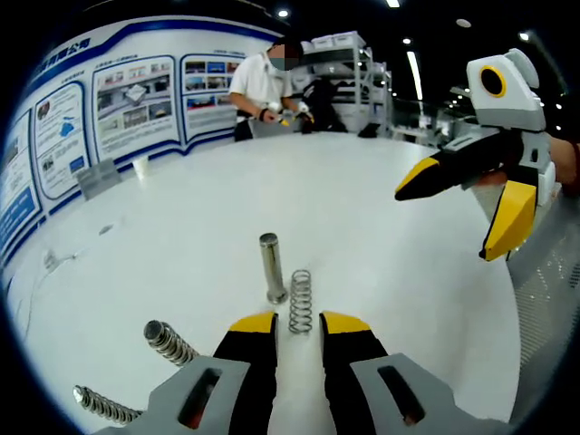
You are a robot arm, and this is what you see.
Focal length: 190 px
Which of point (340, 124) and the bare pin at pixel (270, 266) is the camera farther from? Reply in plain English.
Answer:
Point (340, 124) is deeper.
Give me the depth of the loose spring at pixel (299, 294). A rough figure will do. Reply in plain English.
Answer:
Somewhere near 14 cm.
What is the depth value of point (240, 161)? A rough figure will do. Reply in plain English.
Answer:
Approximately 58 cm.
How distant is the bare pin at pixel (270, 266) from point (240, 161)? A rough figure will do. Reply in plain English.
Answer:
They're about 53 cm apart.
